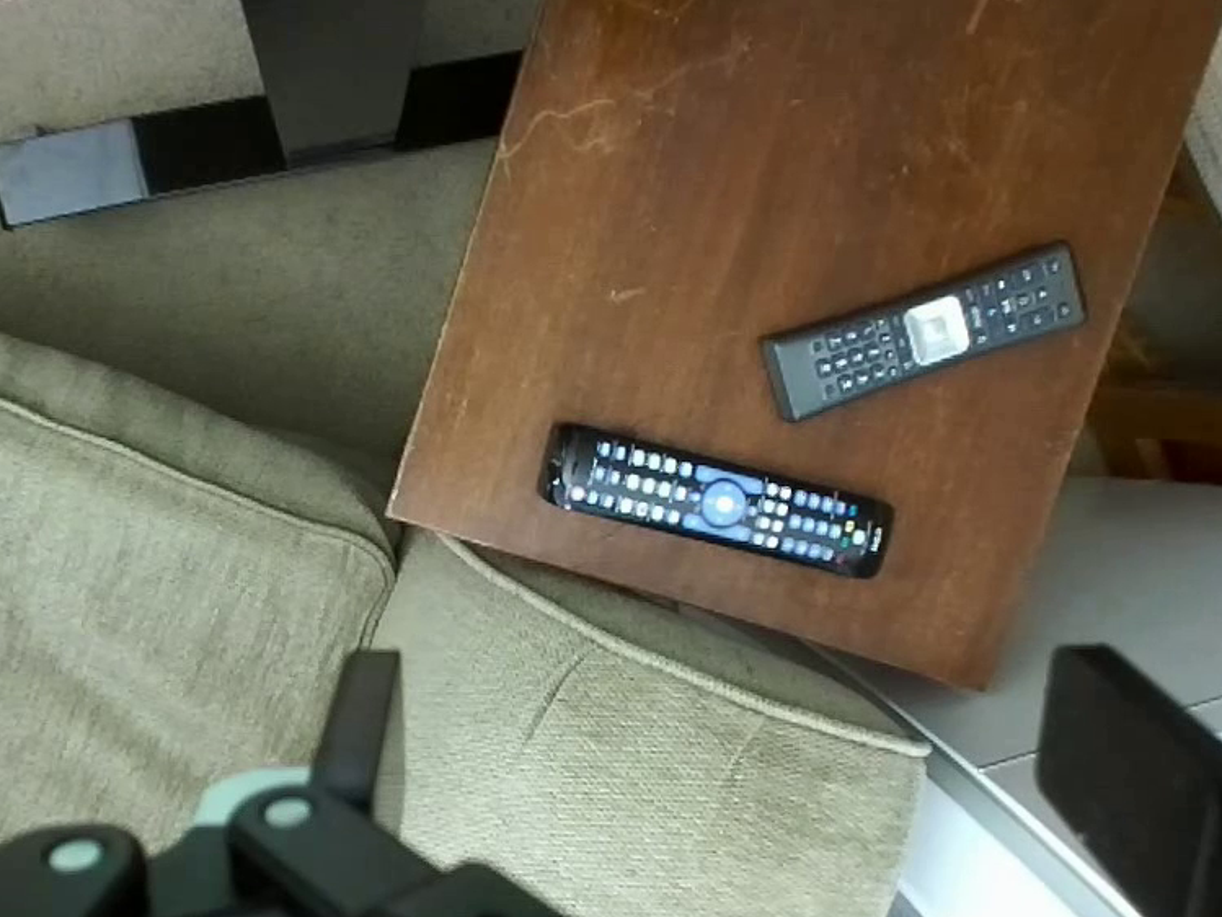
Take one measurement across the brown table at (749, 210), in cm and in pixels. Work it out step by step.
Physical size ≈ 39.6 cm
Endpoints: (500, 134), (1117, 322)
Apparent size = √((1117 − 500)² + (322 − 134)²) = 645 px
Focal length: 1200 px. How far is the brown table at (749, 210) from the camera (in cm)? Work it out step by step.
Depth = focal length × physical size / apparent size = 1200 × 39.6 / 645 = 73.7 cm
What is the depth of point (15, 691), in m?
0.819
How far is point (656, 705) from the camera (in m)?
0.631
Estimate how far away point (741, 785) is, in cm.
62.3
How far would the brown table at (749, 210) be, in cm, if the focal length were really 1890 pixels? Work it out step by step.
Depth = focal length × physical size / apparent size = 1890 × 39.6 / 645 = 116.0 cm
